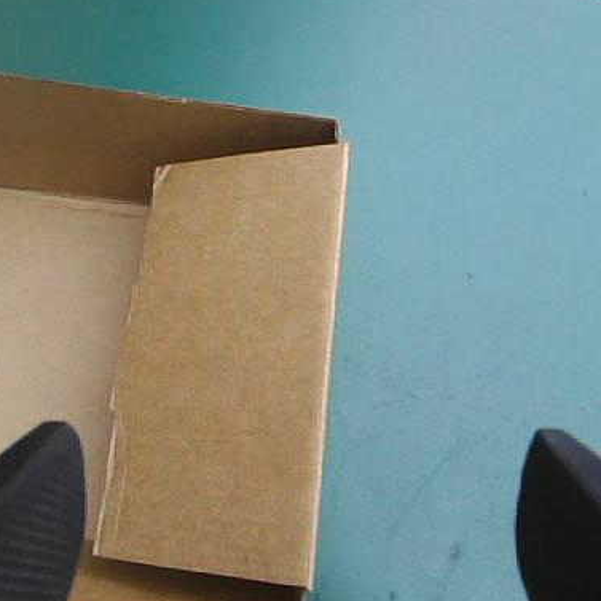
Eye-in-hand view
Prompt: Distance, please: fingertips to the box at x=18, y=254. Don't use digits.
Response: thirty-three centimetres

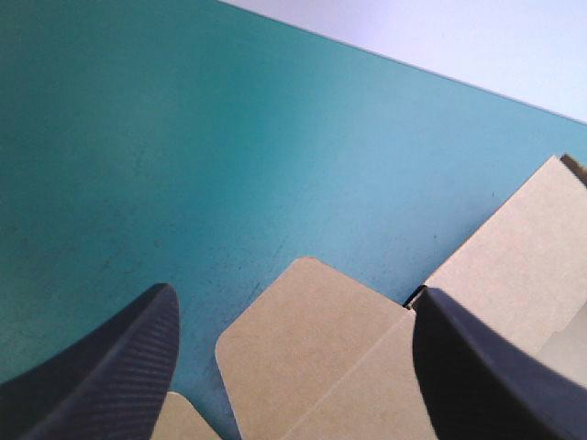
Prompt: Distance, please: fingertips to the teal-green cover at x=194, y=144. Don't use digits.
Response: forty-five centimetres

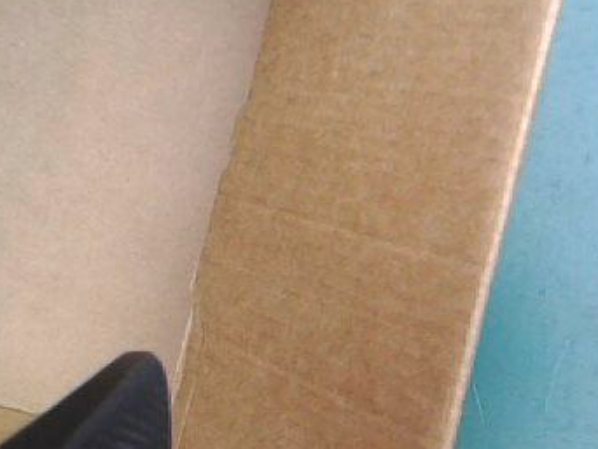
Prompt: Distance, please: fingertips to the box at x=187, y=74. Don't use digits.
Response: twenty-one centimetres

